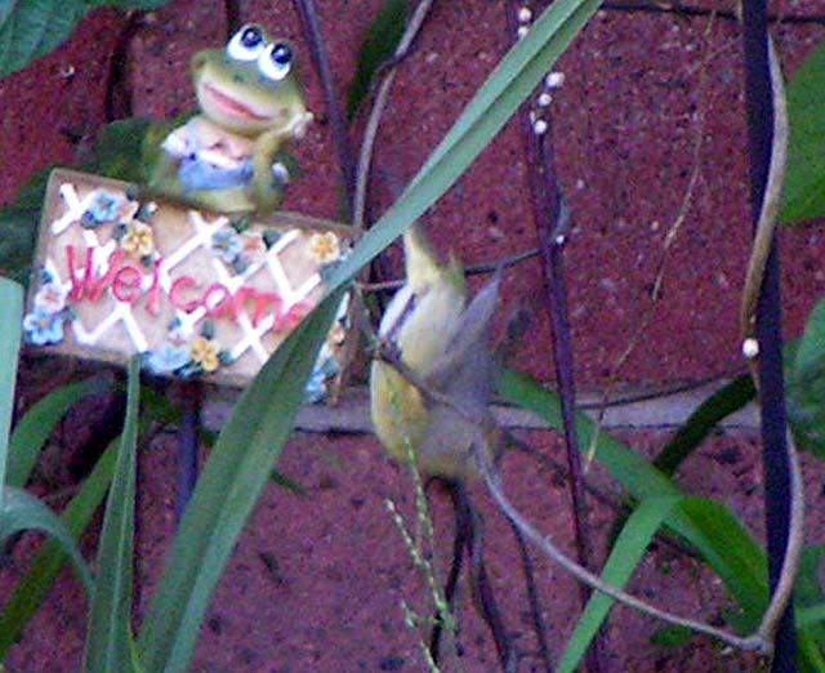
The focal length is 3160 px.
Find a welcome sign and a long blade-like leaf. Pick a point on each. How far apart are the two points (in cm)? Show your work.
Welcome sign: pixel (175, 284), depth ≈ 145.1 cm
Long blade-like leaf: pixel (228, 494), depth ≈ 132.9 cm
Offset across the image ≈ 9.6 cm
Depth offset = 145.1 - 132.9 = 12.2 cm
Straight-line distance = sqrt(offset across the image^2 + depth offset^2) = sqrt(9.6^2 + 12.2^2) = 15.5 cm
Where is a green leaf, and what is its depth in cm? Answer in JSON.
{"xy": [115, 556], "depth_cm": 132.5}
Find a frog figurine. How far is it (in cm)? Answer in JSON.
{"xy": [236, 128], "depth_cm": 145.0}
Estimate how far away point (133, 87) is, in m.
1.838
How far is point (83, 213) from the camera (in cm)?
145.7
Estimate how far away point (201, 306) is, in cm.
145.1
